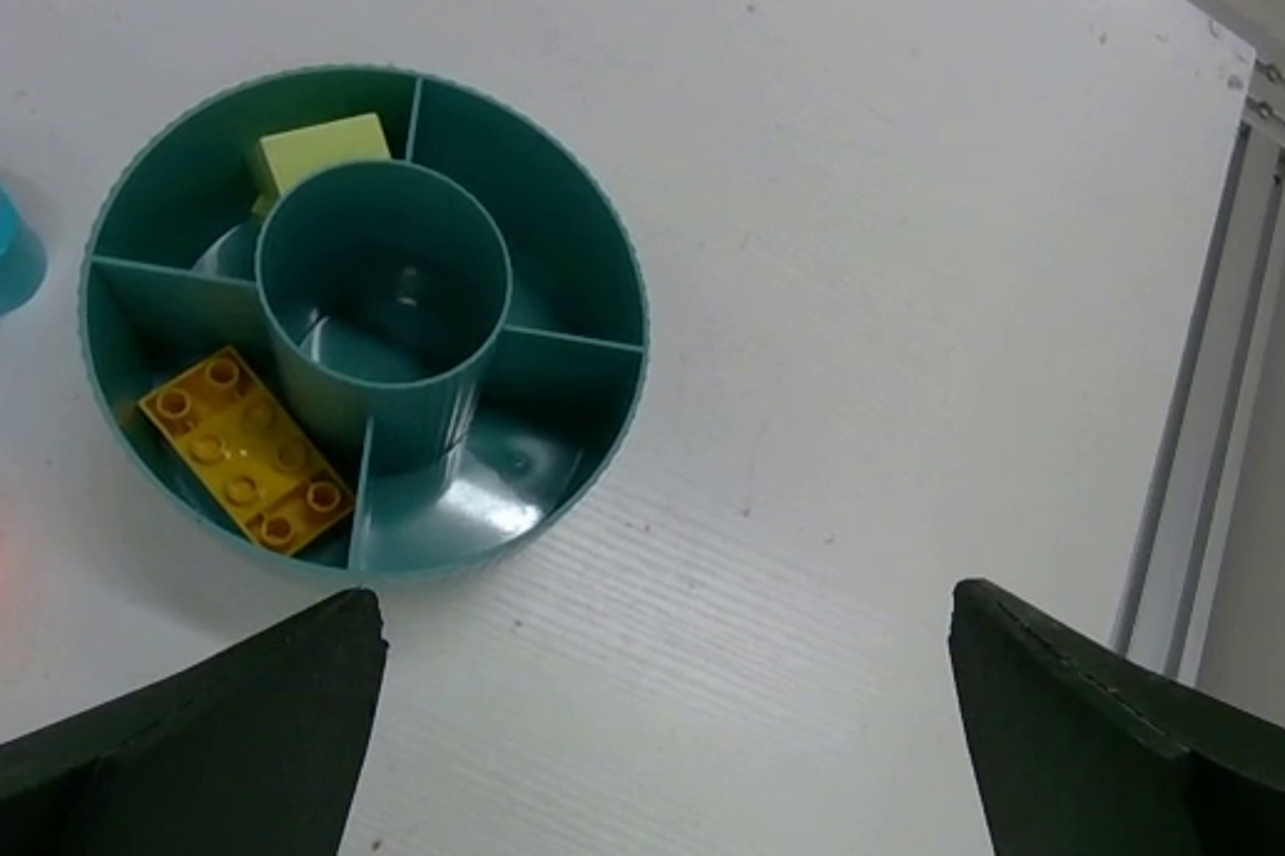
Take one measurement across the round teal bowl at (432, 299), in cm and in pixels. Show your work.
Real size: about 14.8 cm
Edge pixels: (80, 323), (646, 323)
Size in pixels = 646 - 80 = 566 px
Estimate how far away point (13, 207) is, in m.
0.30
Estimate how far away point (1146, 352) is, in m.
0.48
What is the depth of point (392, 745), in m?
0.33
